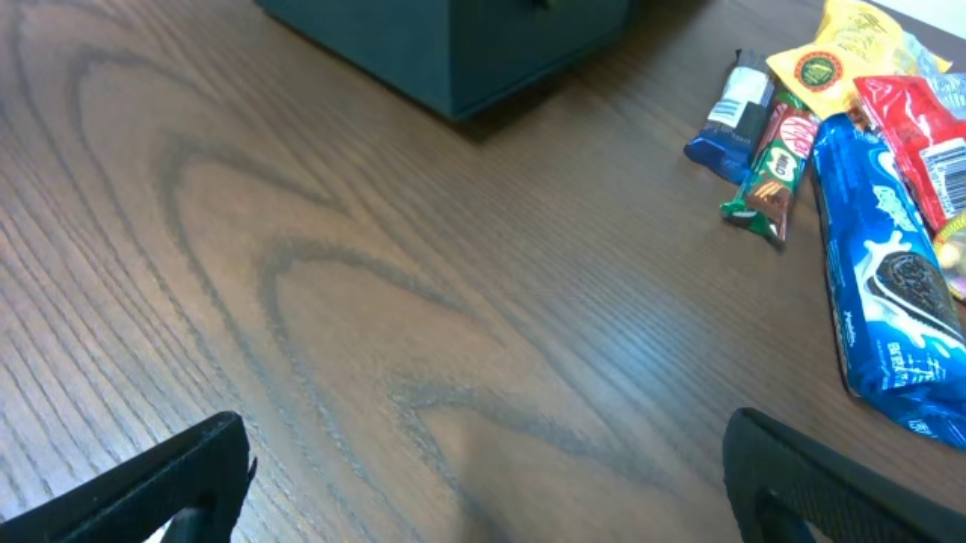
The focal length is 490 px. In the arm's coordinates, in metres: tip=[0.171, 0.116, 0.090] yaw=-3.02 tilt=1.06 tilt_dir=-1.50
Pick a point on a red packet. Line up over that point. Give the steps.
Red packet: pixel (924, 133)
Spot straight below the gripper: (453, 530)
Offset right in the image ≈ 0.271 m
Offset up in the image ≈ 0.209 m
Image right, in the arm's axes = (cos(yaw), sin(yaw)) = (cos(-3.02), sin(-3.02)) = (-0.993, -0.121)
Image up, in the arm's axes = (-sin(yaw), cos(yaw)) = (0.121, -0.993)
Move = offset right × image right + offset up × image up = 0.271 × (-0.993, -0.121) + 0.209 × (0.121, -0.993) = (-0.244, -0.240) m
Target = tip + move = (0.171, 0.116) + (-0.244, -0.240) = (-0.073, -0.124) m
Distance to move = √((-0.244)² + (-0.240)²) = 0.342 m
Lined up to begin with (within 0.02 m)? 0.342 ≥ 0.02, so no
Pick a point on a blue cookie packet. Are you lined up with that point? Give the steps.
Blue cookie packet: pixel (894, 311)
Spot straight below the gripper: (453, 530)
Offset right in the image ≈ 0.183 m
Offset up in the image ≈ 0.080 m
Image right, in the arm's axes = (cos(yaw), sin(yaw)) = (cos(-3.02), sin(-3.02)) = (-0.993, -0.121)
Image up, in the arm's axes = (-sin(yaw), cos(yaw)) = (0.121, -0.993)
Move = offset right × image right + offset up × image up = 0.183 × (-0.993, -0.121) + 0.080 × (0.121, -0.993) = (-0.172, -0.102) m
Target = tip + move = (0.171, 0.116) + (-0.172, -0.102) = (-0.001, 0.014) m
Distance to move = √((-0.172)² + (-0.102)²) = 0.200 m
Lined up (within 0.02 m)? 0.200 ≥ 0.02, so no
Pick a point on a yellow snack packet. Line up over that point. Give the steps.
Yellow snack packet: pixel (861, 47)
Spot straight below the gripper: (453, 530)
Offset right in the image ≈ 0.269 m
Offset up in the image ≈ 0.295 m
Image right, in the arm's axes = (cos(yaw), sin(yaw)) = (cos(-3.02), sin(-3.02)) = (-0.993, -0.121)
Image up, in the arm's axes = (-sin(yaw), cos(yaw)) = (0.121, -0.993)
Move = offset right × image right + offset up × image up = 0.269 × (-0.993, -0.121) + 0.295 × (0.121, -0.993) = (-0.231, -0.325) m
Target = tip + move = (0.171, 0.116) + (-0.231, -0.325) = (-0.060, -0.209) m
Distance to move = √((-0.231)² + (-0.325)²) = 0.399 m
Lined up to begin with (within 0.02 m)? 0.399 ≥ 0.02, so no
